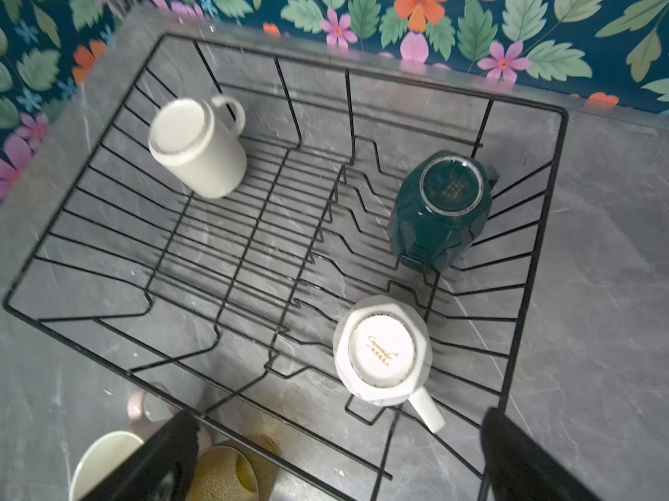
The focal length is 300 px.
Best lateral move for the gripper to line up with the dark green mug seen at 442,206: right.
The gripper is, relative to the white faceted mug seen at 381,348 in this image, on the left.
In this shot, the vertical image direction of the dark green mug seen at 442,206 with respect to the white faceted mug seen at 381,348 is up.
